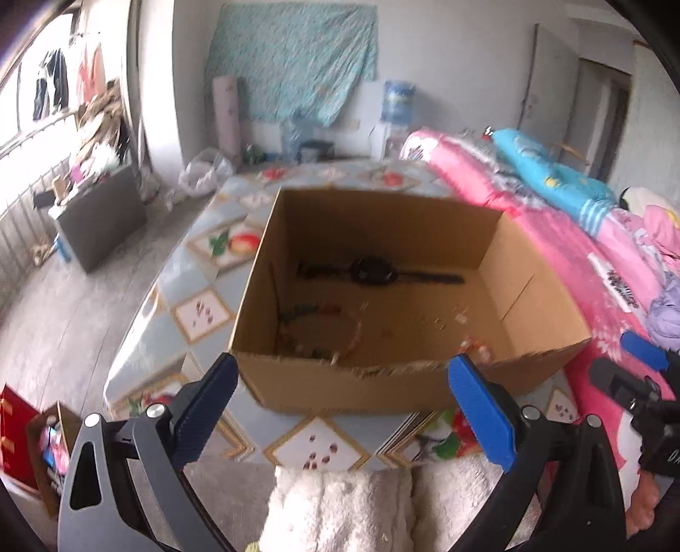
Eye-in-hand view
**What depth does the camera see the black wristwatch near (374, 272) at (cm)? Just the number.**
33.4

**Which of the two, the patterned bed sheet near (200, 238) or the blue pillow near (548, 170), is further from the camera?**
blue pillow

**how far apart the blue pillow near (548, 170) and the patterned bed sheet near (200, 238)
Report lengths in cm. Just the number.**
96.3

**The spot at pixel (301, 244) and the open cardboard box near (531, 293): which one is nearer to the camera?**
open cardboard box near (531, 293)

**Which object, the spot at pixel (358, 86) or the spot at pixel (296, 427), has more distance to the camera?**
spot at pixel (358, 86)

